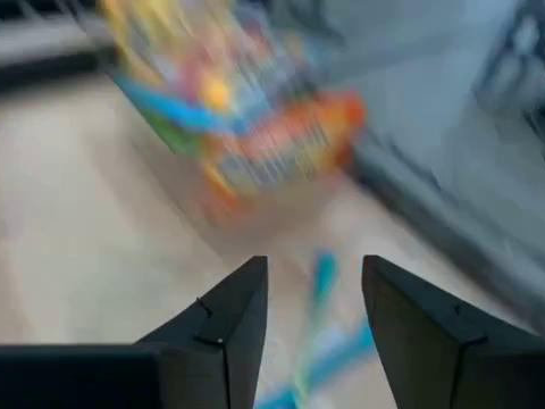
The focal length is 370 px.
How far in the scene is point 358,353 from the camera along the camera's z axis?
0.24 metres

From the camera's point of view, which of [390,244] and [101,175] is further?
[101,175]

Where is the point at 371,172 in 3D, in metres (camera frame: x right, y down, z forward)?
(0.098, -0.032, 0.357)

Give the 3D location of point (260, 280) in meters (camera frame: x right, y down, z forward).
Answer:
(-0.003, 0.018, 0.086)

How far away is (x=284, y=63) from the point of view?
0.31 m

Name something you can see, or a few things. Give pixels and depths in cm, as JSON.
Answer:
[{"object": "blue utensil", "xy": [313, 330], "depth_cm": 25.3}]

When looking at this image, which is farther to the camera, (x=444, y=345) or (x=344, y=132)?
(x=344, y=132)

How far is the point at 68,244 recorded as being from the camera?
0.941 ft

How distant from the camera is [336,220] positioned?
1.062 ft

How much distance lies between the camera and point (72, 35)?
19.05 inches

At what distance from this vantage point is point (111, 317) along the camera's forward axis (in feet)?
0.82

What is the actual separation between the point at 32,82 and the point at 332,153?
0.37 m

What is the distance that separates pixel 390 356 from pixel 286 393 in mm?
162

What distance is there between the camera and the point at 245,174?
25.9cm

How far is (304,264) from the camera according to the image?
0.953 ft

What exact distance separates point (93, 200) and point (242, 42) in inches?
7.27

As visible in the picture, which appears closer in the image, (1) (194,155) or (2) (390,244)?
(1) (194,155)

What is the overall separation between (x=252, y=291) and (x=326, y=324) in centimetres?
19.5
